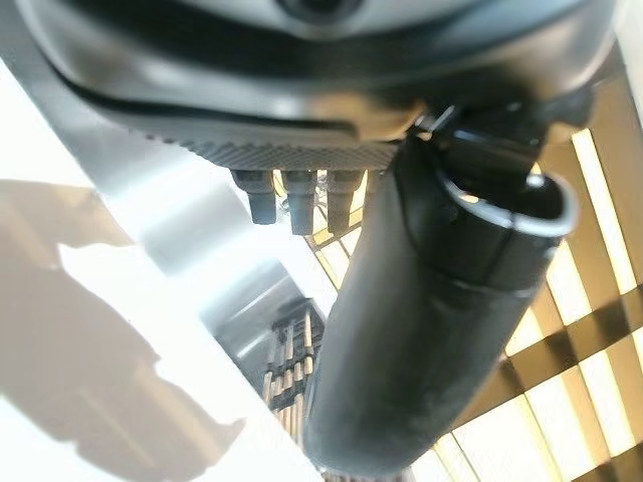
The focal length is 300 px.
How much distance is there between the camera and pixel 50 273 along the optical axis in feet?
0.287

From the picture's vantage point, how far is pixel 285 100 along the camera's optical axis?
50mm

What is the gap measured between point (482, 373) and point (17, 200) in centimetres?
13.1

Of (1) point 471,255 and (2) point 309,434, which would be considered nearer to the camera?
(1) point 471,255

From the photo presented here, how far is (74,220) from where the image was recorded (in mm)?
103

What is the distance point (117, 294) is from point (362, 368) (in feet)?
0.287

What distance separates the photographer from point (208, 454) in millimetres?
106

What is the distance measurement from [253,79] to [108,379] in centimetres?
9.2

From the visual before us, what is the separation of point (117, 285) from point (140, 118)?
0.071m

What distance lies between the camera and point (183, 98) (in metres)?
0.051

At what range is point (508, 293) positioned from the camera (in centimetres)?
5.0

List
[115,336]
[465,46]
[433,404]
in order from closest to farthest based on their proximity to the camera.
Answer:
[465,46] < [433,404] < [115,336]

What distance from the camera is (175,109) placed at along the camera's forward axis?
0.053 meters

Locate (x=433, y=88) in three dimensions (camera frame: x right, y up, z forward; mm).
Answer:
(15, 26, 48)

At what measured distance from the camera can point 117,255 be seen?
0.366 feet

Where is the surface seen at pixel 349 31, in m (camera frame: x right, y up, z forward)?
(0.002, 0.031, 0.043)

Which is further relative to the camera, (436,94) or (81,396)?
(81,396)

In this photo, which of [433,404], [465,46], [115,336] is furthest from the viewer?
[115,336]

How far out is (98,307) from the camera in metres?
0.095

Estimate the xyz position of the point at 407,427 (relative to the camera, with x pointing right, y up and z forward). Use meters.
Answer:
(0.016, -0.039, 0.069)

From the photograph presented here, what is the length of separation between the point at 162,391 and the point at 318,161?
9.0 cm

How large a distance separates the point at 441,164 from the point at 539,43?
20 millimetres

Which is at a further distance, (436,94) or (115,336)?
(115,336)
